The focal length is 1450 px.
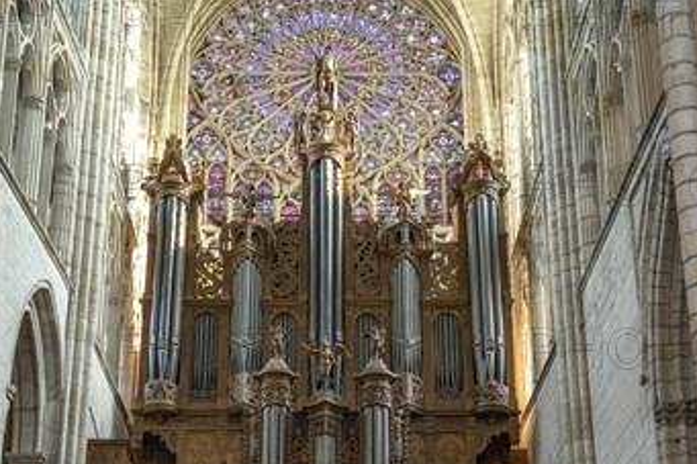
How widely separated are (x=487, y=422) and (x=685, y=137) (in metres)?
12.1

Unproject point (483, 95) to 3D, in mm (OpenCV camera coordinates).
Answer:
(2584, -2624, 27893)

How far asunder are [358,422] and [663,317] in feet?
25.1

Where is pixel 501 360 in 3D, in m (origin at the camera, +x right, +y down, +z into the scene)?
(2.47, 2.08, 23.48)

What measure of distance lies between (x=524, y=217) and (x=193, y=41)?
8.38 meters

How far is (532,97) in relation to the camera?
22001 mm

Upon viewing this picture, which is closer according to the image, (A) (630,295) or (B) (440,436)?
(A) (630,295)

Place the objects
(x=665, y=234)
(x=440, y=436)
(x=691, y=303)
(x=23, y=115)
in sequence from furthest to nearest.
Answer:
(x=440, y=436)
(x=23, y=115)
(x=665, y=234)
(x=691, y=303)

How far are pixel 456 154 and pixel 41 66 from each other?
11.7 m

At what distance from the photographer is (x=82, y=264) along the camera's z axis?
1908 centimetres

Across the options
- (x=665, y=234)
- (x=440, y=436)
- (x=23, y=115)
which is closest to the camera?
(x=665, y=234)

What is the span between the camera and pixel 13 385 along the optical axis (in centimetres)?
1736

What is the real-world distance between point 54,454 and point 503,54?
525 inches

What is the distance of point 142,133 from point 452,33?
6705 millimetres

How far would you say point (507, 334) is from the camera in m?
24.0

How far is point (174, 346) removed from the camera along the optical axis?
932 inches

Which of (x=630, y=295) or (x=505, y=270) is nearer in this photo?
(x=630, y=295)

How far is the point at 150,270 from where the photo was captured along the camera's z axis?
2476cm

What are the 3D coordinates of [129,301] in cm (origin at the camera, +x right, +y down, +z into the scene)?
(-366, 116, 2418)

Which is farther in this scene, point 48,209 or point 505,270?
point 505,270

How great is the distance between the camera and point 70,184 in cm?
1916

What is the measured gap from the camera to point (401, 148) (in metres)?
27.9

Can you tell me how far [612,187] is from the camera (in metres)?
17.1
